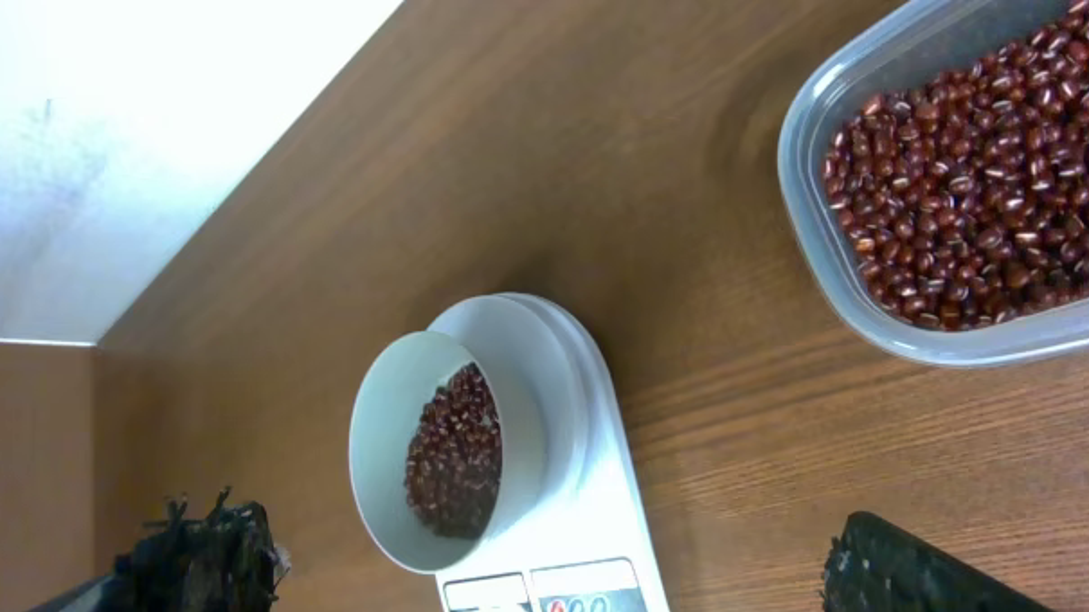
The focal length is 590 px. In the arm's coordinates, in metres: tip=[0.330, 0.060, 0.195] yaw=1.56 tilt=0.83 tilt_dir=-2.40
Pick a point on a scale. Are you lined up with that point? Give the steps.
Scale: at (555, 585)
Where the gripper would land if lowered vertically: (842, 455)
Offset right in the picture ≈ -0.143 m
Offset up in the picture ≈ -0.076 m
Picture right, in the arm's axes = (cos(yaw), sin(yaw)) = (cos(1.56), sin(1.56)) = (0.011, 1.000)
Picture up, in the arm's axes = (-sin(yaw), cos(yaw)) = (-1.000, 0.011)
Move = offset right × picture right + offset up × picture up = -0.143 × (0.011, 1.000) + (-0.076) × (-1.000, 0.011) = (0.074, -0.144) m
Goal = tip + move = (0.330, 0.060) + (0.074, -0.144) = (0.404, -0.084) m
Distance to move = √(0.074² + (-0.144)²) = 0.162 m
Lined up (within 0.02 m)? 0.162 ≥ 0.02, so no
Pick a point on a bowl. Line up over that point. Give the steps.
Bowl: at (423, 359)
Where the gripper would land if lowered vertically: (842, 455)
Offset right in the picture ≈ -0.200 m
Offset up in the picture ≈ 0.047 m
Picture right, in the arm's axes = (cos(yaw), sin(yaw)) = (cos(1.56), sin(1.56)) = (0.011, 1.000)
Picture up, in the arm's axes = (-sin(yaw), cos(yaw)) = (-1.000, 0.011)
Move = offset right × picture right + offset up × picture up = -0.200 × (0.011, 1.000) + 0.047 × (-1.000, 0.011) = (-0.049, -0.199) m
Goal = tip + move = (0.330, 0.060) + (-0.049, -0.199) = (0.281, -0.139) m
Distance to move = √((-0.049)² + (-0.199)²) = 0.205 m
Lined up already (within 0.02 m)? 0.205 ≥ 0.02, so no
